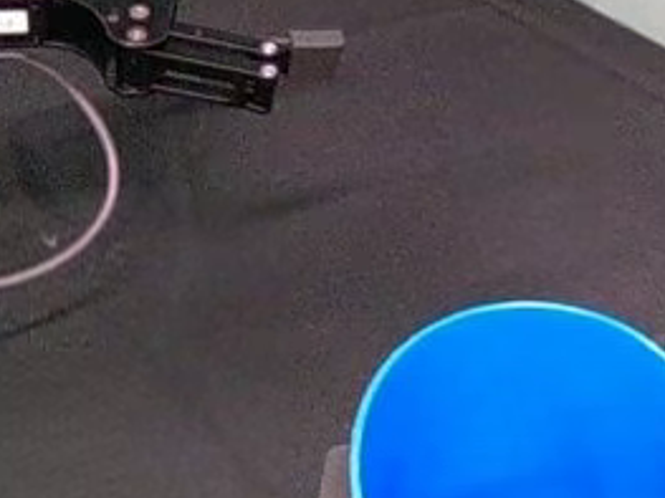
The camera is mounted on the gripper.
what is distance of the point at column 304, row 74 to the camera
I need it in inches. About 13.4in.
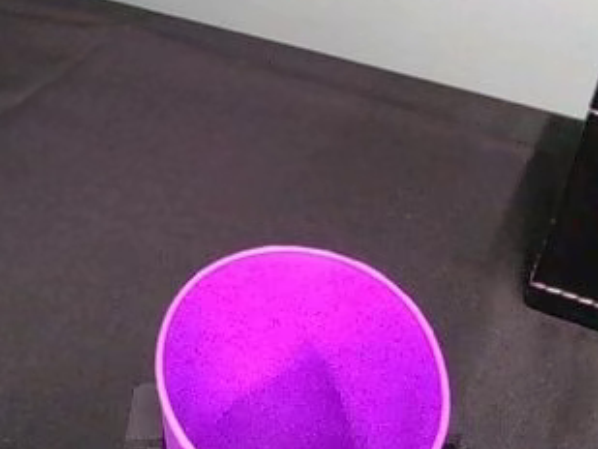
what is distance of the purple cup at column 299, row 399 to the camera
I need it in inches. About 7.5in.
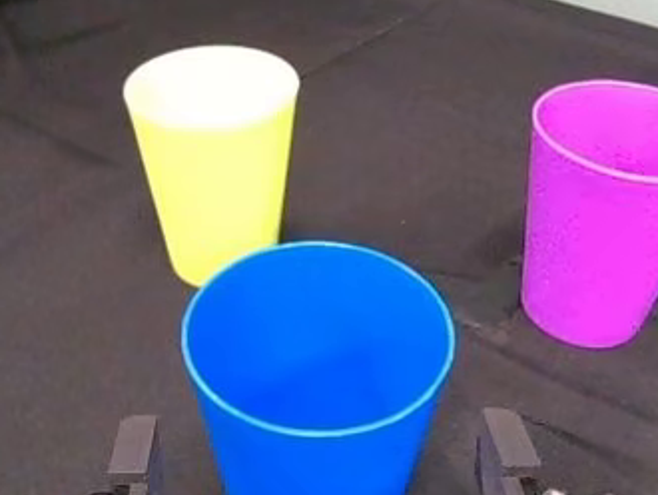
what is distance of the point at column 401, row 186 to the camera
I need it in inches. About 14.8in.
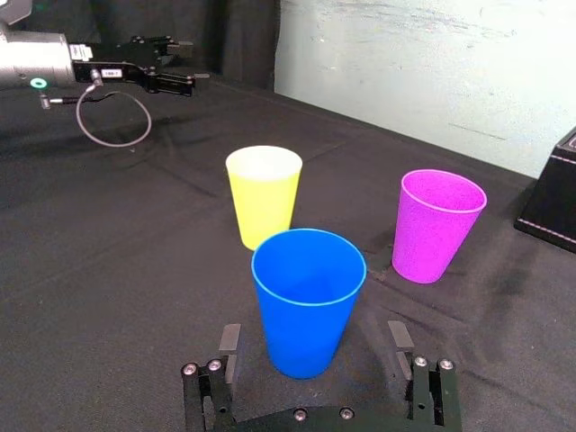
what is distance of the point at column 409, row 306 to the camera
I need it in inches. About 11.1in.
